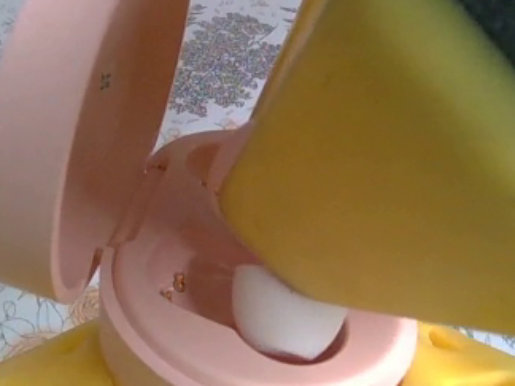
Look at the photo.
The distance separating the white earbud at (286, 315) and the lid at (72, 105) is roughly 3.1 centimetres.
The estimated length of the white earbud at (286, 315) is 1.2 centimetres.
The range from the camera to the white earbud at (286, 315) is 6.4 centimetres.
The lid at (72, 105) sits 5.4 centimetres from the camera.
